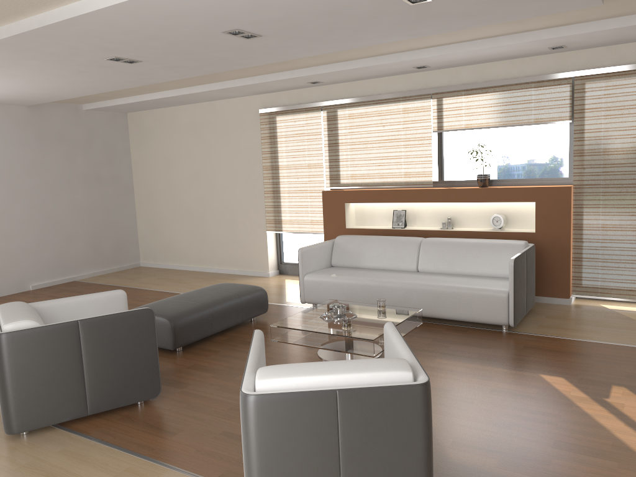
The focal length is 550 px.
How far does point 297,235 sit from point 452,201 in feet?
7.95

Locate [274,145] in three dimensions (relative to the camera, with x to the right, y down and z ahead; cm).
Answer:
(-59, -126, 740)

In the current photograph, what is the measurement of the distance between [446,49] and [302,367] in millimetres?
3987

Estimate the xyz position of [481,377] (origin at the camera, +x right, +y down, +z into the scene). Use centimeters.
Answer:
(113, 97, 383)

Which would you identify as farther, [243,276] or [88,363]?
[243,276]

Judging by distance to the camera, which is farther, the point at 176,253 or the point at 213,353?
the point at 176,253

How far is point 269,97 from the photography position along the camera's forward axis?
736cm

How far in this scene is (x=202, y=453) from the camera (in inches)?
117

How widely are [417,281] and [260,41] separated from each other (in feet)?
8.45

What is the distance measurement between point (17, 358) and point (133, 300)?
3.60 metres

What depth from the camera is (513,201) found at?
576cm

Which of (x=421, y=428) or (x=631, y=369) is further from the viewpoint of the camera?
(x=631, y=369)

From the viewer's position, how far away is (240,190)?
25.7 feet

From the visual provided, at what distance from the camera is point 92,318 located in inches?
133

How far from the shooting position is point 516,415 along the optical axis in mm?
3256

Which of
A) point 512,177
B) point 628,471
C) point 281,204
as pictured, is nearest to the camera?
point 628,471

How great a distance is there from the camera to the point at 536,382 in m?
3.72

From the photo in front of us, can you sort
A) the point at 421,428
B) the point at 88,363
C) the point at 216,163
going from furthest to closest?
the point at 216,163 → the point at 88,363 → the point at 421,428

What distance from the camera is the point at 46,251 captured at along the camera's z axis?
25.6ft

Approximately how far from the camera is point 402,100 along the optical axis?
6.34 meters

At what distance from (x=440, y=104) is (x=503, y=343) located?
2845mm

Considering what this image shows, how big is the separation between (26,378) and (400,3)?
321 cm

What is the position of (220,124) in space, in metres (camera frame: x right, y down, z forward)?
(-1.40, -1.63, 7.88)
